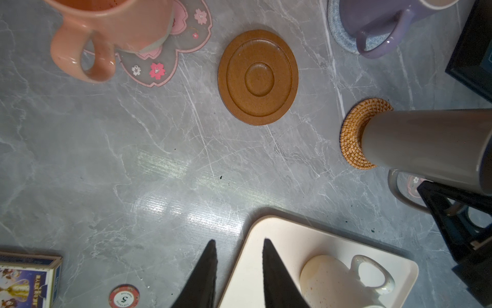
fingers -> the rattan coaster located at x=371, y=106: lateral, vertical, depth? (in centimetres)
Right 21.1 cm, then up 2.5 cm, then forward 20.8 cm.
Looking at the wrist camera feed, what's the up/down separation between the red-and-white chip and the gripper's pointing line? (in centimetres)
Down 19.8 cm.
If I'm looking through this camera, how far away is the brown ringed coaster located at x=258, y=74? (in centimetres)
22.7 cm.
What's the remaining forward stroke to the red-and-white chip? (in centimetres)
7.7 cm.
sideways + vertical offset from gripper axis to the brown ringed coaster located at x=258, y=74
(in centimetres)
Right 2.8 cm, then up 7.0 cm.
Checking alignment with the red-and-white chip: does the arm go left or right?
Left.
